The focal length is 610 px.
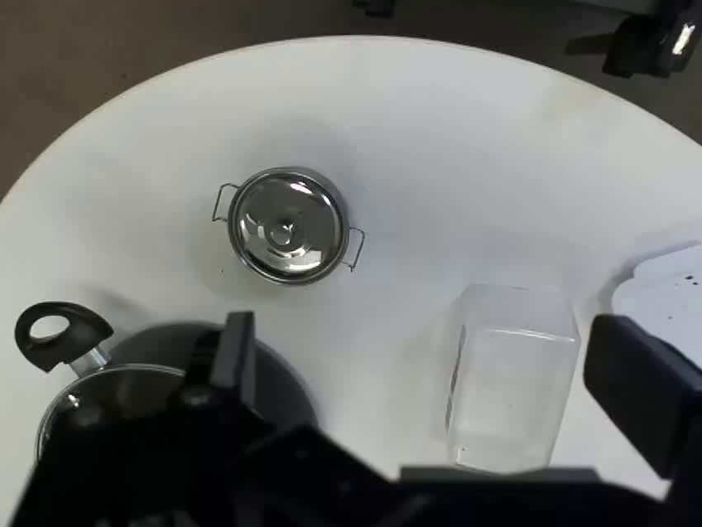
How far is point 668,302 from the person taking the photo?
19.99 inches

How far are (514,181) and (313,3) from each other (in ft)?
2.641

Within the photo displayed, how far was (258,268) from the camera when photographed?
0.514 meters

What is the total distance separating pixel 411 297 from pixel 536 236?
0.380ft

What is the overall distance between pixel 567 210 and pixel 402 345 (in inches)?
7.17

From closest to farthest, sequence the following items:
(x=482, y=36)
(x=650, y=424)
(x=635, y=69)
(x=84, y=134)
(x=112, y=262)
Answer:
(x=650, y=424), (x=635, y=69), (x=84, y=134), (x=112, y=262), (x=482, y=36)

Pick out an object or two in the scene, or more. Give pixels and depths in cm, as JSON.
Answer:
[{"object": "tray", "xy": [693, 314], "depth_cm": 50.8}]

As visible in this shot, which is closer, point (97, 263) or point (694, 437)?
point (694, 437)

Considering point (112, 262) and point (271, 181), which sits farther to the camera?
point (112, 262)

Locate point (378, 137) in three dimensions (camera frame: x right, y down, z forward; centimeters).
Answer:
(2.2, -10.3, 49.9)

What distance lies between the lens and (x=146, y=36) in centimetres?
121.8

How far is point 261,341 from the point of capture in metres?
0.582

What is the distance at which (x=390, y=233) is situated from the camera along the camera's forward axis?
0.526 metres

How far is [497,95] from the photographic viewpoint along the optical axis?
18.64 inches

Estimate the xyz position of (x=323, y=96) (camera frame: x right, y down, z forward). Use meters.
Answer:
(-0.023, -0.135, 0.493)

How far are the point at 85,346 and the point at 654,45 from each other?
0.468 meters

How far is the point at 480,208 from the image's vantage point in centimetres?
50.7

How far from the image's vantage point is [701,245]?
48.5 cm
